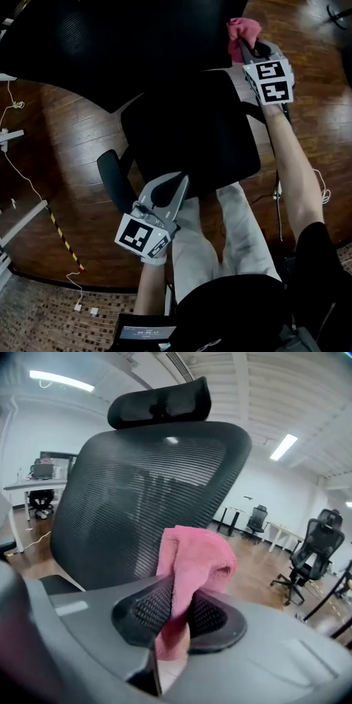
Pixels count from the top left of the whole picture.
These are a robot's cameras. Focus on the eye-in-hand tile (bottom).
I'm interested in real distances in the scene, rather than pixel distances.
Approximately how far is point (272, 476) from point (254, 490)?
74.5cm

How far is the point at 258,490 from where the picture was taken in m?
2.598

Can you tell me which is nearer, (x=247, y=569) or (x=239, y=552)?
(x=247, y=569)

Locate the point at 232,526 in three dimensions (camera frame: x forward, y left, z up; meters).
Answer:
(2.649, -1.546, 0.024)

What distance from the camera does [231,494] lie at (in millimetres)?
3076

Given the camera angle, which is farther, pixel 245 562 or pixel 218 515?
pixel 218 515

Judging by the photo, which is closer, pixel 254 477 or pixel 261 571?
pixel 261 571

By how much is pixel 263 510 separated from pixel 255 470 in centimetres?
130.3

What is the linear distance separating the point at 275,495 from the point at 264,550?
1831 mm

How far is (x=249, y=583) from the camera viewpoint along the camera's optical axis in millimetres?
1093

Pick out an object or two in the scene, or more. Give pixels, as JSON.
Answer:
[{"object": "cloth", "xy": [192, 555]}]

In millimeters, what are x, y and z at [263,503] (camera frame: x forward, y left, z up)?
(2613, -2750, 739)

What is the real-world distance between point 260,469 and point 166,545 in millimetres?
3968

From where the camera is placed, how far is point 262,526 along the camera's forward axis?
2.716 m

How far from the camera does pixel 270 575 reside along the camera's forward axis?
49.24 inches

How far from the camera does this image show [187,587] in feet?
0.290

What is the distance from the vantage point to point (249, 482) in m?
2.692

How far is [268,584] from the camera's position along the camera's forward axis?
3.516 feet
